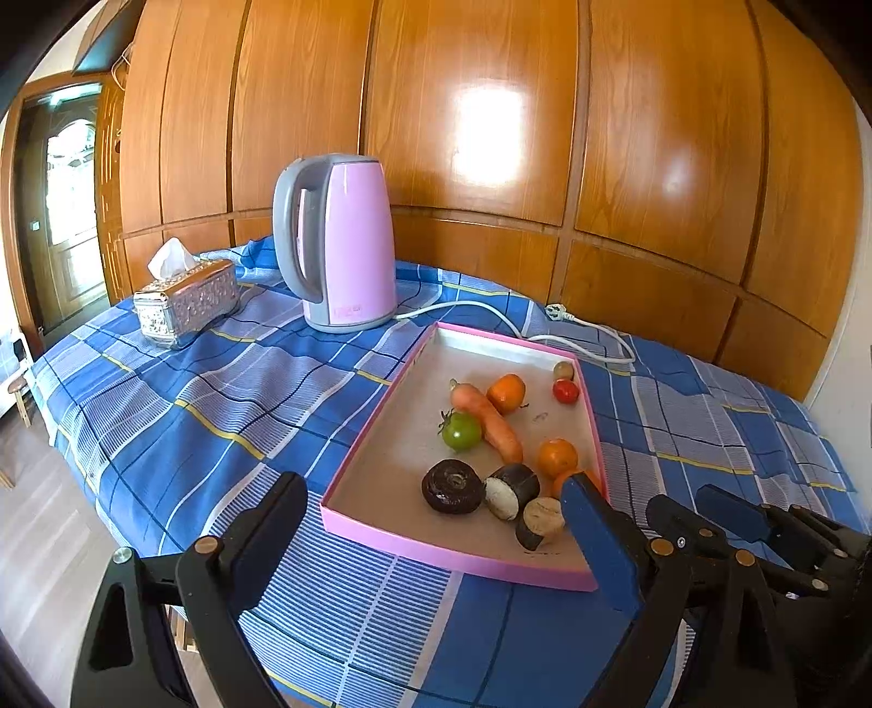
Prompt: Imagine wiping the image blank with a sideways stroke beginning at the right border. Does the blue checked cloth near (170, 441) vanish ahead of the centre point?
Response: No

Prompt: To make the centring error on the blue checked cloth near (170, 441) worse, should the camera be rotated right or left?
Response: Right

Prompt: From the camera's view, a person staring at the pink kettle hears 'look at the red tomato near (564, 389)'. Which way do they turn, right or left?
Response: Right

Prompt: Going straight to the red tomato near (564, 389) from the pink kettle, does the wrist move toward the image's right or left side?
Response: Right

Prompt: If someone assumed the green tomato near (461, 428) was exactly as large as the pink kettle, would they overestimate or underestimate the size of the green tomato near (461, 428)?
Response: Overestimate

